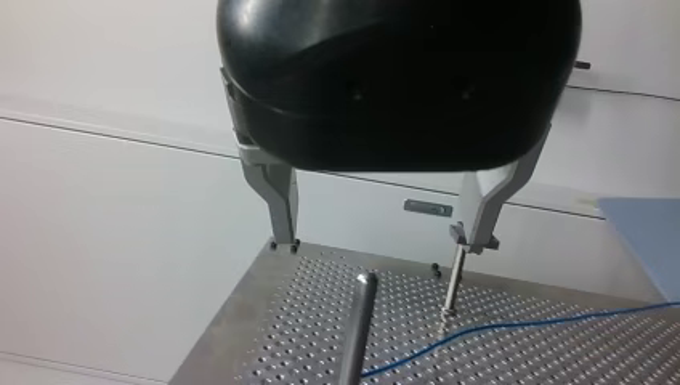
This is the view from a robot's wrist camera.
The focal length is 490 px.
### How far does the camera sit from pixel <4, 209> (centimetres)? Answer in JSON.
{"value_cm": 125}

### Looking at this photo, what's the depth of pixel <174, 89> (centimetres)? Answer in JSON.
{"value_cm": 134}

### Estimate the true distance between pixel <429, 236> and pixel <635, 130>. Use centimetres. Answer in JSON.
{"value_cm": 62}

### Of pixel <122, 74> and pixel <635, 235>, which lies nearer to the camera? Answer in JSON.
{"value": "pixel <635, 235>"}

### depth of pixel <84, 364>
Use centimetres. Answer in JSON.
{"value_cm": 136}

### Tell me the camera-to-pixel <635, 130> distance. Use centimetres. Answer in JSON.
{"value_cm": 127}

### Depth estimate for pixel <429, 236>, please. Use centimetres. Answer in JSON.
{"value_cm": 119}

